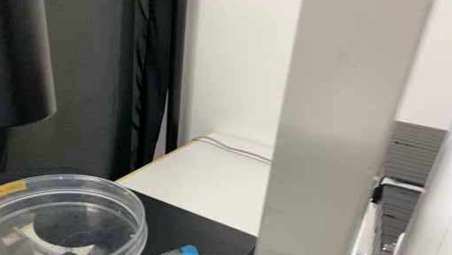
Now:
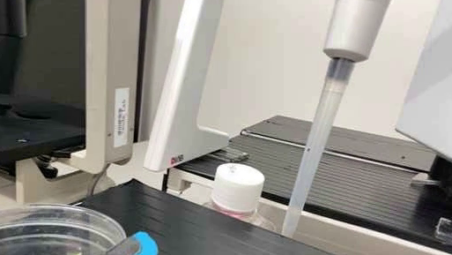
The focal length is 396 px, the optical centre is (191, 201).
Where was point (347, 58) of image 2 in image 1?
out of view
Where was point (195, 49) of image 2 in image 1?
out of view
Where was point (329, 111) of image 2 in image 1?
out of view
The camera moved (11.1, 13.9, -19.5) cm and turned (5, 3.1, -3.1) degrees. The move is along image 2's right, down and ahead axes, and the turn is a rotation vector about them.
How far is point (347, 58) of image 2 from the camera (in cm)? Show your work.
Same point in image 1: out of view, so can't triangulate
Depth by eye ≈ 27.4 cm
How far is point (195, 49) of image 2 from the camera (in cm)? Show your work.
Same point in image 1: out of view, so can't triangulate
Depth by eye ≈ 35.3 cm
